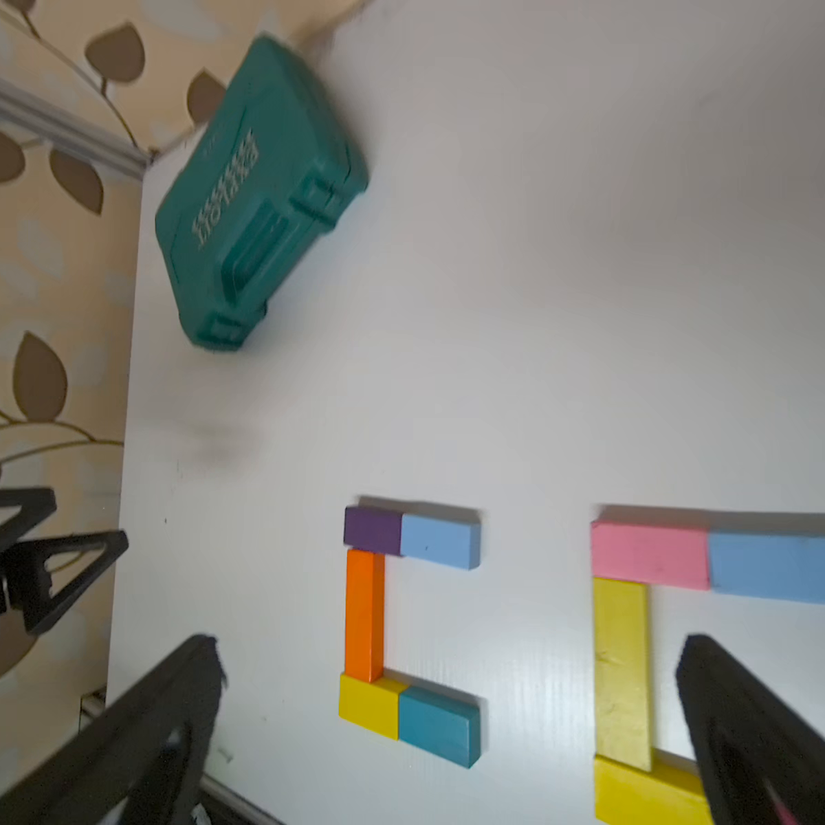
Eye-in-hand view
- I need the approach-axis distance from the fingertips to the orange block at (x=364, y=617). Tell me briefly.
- 18.7 cm more.
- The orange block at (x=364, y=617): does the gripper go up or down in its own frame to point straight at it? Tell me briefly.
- The gripper should go down.
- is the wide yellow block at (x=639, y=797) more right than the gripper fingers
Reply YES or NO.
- YES
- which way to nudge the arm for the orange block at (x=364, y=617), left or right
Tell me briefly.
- Hmm, left.
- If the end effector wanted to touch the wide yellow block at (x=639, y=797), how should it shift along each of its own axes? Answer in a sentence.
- It's 10.3 cm right, 18.7 cm down and 6.8 cm forward in the gripper's frame.
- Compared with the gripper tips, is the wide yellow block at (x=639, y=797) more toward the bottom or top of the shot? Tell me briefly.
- The wide yellow block at (x=639, y=797) is nearer the bottom of the shot than the gripper tips.
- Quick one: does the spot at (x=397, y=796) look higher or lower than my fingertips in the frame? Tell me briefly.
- In the frame, the spot at (x=397, y=796) appears lower than the fingertips.
